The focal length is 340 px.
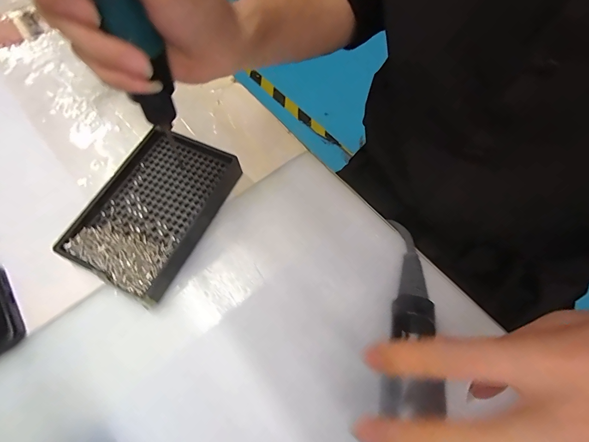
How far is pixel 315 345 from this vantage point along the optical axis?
0.25 meters

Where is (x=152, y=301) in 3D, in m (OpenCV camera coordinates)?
(-0.108, 0.062, 0.260)

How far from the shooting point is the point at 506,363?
144 mm

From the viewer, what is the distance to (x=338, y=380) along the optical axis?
0.23 m

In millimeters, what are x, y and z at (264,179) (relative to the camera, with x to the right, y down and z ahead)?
(-28, -38, 312)

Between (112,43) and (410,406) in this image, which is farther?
(410,406)

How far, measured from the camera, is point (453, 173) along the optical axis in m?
0.32

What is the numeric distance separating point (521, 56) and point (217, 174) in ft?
0.77

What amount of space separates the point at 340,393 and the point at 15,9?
59.2 cm

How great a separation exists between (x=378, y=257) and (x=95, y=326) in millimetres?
225

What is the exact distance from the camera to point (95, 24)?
0.16 metres

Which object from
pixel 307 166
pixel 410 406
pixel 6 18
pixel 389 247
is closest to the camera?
pixel 410 406

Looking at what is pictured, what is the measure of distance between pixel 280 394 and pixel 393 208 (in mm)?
222

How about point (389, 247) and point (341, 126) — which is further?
point (341, 126)

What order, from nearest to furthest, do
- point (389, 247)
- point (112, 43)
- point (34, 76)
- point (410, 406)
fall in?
point (112, 43) → point (410, 406) → point (389, 247) → point (34, 76)

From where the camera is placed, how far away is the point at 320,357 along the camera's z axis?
0.24 meters

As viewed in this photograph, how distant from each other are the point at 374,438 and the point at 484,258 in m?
0.28

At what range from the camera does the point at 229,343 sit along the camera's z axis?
0.836ft

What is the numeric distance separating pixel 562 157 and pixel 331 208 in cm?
17.3

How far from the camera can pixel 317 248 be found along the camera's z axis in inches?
11.10

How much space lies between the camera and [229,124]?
0.34 metres

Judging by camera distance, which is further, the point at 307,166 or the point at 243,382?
the point at 307,166

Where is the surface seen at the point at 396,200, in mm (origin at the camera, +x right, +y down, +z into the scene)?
(110, -22, 365)
